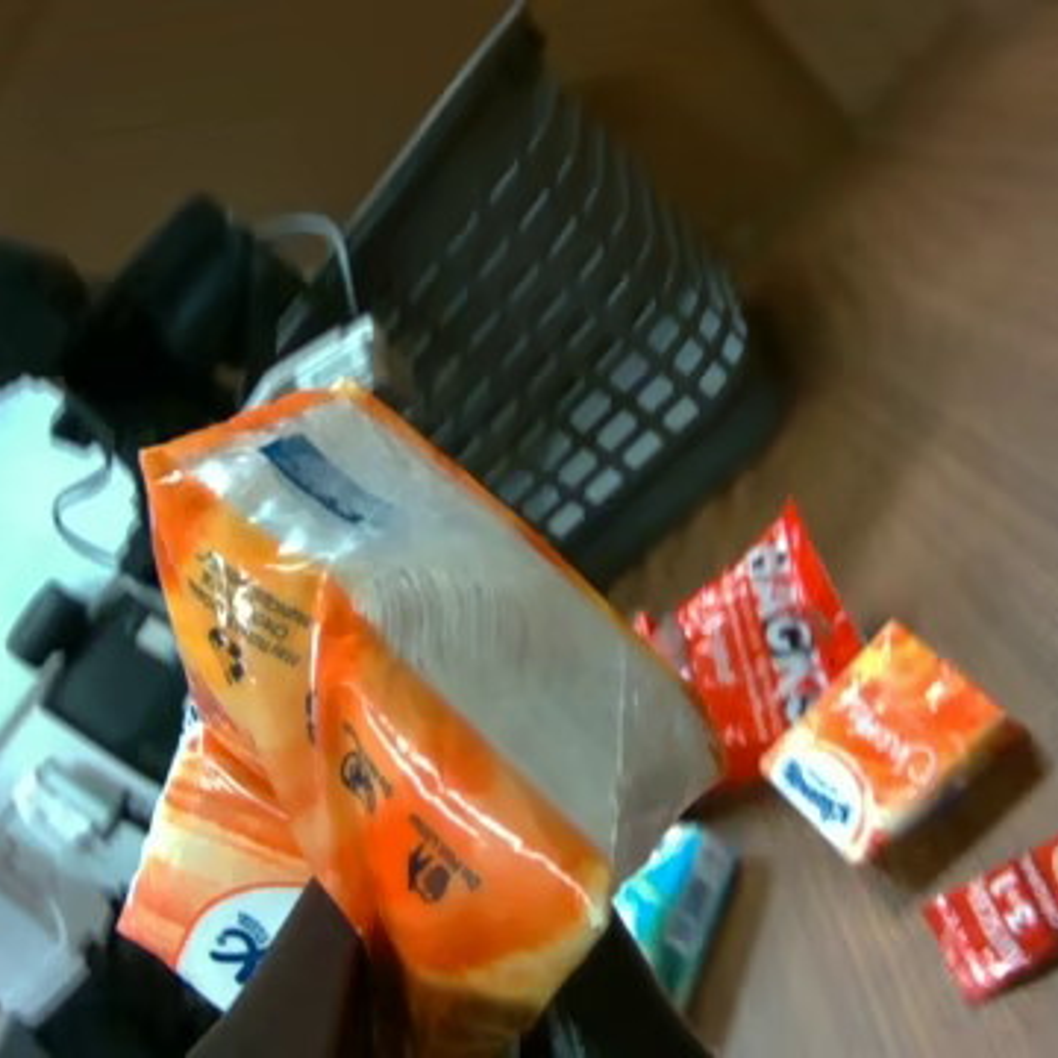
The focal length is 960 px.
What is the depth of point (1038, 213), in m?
0.50
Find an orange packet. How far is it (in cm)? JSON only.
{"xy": [900, 733], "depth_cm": 32.6}
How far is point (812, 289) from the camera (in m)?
0.67
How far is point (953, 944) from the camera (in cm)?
29.4
